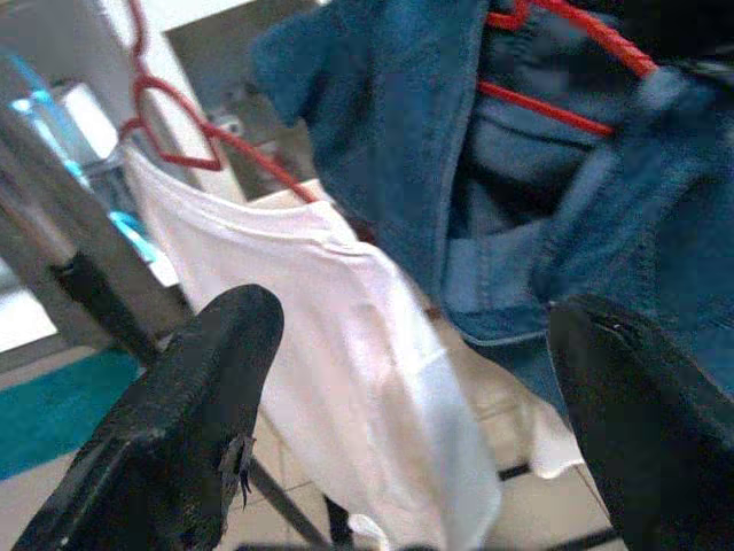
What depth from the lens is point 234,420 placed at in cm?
7.6

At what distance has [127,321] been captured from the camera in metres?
0.394

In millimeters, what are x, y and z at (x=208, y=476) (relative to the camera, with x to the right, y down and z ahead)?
(-24, 30, 68)

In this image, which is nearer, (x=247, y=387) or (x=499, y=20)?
(x=247, y=387)

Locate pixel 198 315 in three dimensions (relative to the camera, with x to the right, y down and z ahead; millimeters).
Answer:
(-30, 7, 82)

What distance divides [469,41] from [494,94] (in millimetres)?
35

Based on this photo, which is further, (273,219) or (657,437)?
(273,219)

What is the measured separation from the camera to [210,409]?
2.62 inches

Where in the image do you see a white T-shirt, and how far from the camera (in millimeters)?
(332, 344), 310 millimeters

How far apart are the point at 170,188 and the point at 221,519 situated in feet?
0.999

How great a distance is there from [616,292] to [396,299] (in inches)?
4.70

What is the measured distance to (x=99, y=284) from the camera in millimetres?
368

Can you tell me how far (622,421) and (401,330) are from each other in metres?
0.176

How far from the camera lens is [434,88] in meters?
0.279

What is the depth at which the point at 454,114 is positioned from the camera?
272 mm

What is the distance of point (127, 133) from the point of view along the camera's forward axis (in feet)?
1.147

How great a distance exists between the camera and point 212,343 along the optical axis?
73mm
